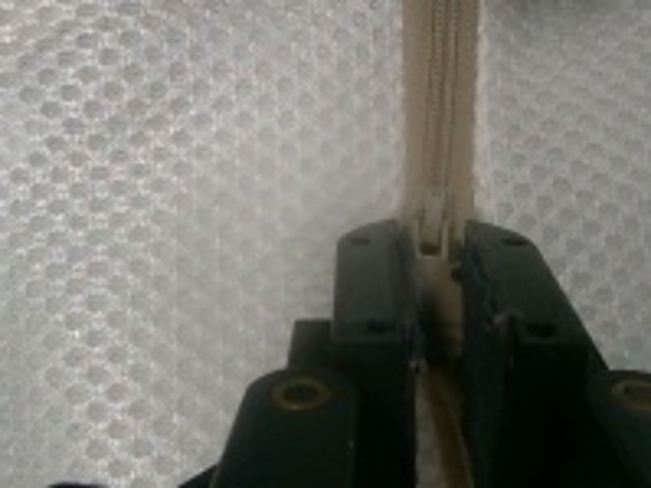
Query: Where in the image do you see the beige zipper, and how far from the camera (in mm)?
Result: x=443, y=27, 121 millimetres
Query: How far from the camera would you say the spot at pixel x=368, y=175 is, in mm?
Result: 107
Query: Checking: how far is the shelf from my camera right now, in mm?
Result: not in the image
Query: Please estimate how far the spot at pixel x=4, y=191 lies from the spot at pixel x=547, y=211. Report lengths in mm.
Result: 92
